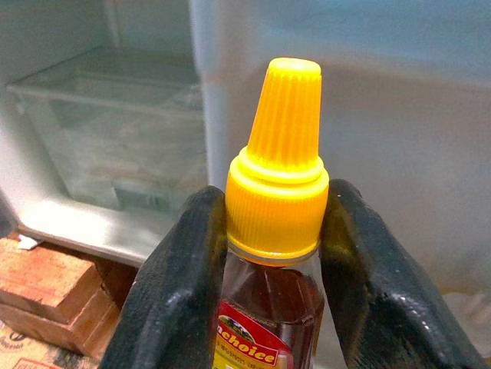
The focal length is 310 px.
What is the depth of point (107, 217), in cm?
56.3
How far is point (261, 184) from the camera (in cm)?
7.2
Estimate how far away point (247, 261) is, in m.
0.084
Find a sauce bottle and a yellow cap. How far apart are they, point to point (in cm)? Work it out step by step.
Sauce bottle: pixel (271, 305), depth ≈ 8.7 cm
Yellow cap: pixel (278, 178), depth ≈ 7.1 cm
Offset in the image plane ≈ 3.6 cm
Depth offset = 8.7 − 7.1 = 1.6 cm
Straight-line distance = √(offset in the image plane² + depth offset²) = √(3.6² + 1.6²) = 3.9 cm
